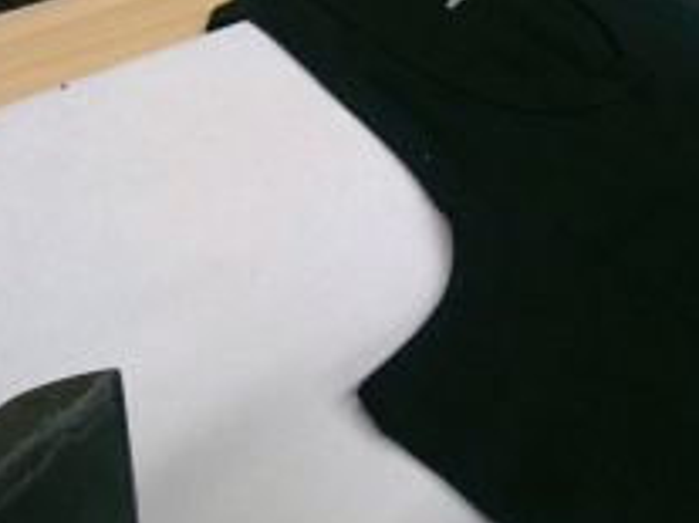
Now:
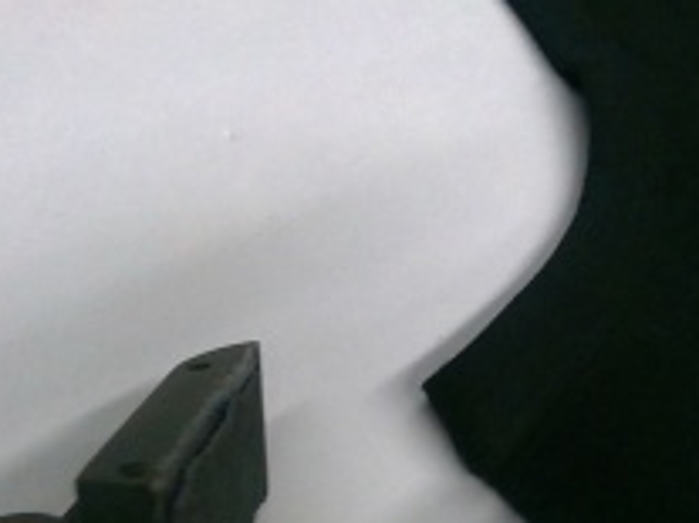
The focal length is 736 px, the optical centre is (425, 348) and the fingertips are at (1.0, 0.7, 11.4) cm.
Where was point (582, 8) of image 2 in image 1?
[454, 169]
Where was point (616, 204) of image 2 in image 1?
[467, 285]
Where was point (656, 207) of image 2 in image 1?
[493, 285]
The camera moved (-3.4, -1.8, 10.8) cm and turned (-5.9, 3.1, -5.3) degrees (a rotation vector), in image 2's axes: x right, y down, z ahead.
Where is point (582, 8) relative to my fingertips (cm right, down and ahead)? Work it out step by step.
Same point in image 1: (454, 169)
Lens distortion: small
With the camera's turn undone = (454, 169) rotated by (5.9, -3.1, 5.3) degrees = (435, 88)
Shift in x = 435 - 582 = -147 px
Pixels from centre = 435 - 425 = 10 px
Depth = (focal length * move right - pixels from centre * move ahead) / shift = (736 * (-3.4) - 10 * 10.8) / (-147) = (-2502.4 - 108) / (-147) = -2610.4 / (-147) = 17.8 cm
Right of the camera = (x - centre x) * depth / focal length = (582 - 425) * 17.8 / 736 = 3.8 cm
Down from the camera = (y - centre y) * depth / focal length = (8 - 348) * 17.8 / 736 = -8.2 cm
Offset = (right, down, depth) - fingertips = (3.8, -8.2, 17.8) - (1.0, 0.7, 11.4) = (2.8, -8.9, 6.4) cm
Between the fingers? no
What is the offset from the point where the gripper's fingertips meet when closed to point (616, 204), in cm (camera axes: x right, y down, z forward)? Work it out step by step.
Same point in image 1: (467, 285)
Lens distortion: small
With the camera's turn undone = (467, 285) rotated by (5.9, -3.1, 5.3) degrees = (437, 210)
Shift in x = 437 - 616 = -179 px
Pixels from centre = 437 - 425 = 12 px
Depth = (focal length * move right - pixels from centre * move ahead) / shift = (736 * (-3.4) - 12 * 10.8) / (-179) = (-2502.4 - 129.6) / (-179) = -2632 / (-179) = 14.7 cm
Right of the camera = (x - centre x) * depth / focal length = (616 - 425) * 14.7 / 736 = 3.8 cm
Down from the camera = (y - centre y) * depth / focal length = (204 - 348) * 14.7 / 736 = -2.9 cm
Offset = (right, down, depth) - fingertips = (3.8, -2.9, 14.7) - (1.0, 0.7, 11.4) = (2.8, -3.6, 3.3) cm
Between the fingers? no
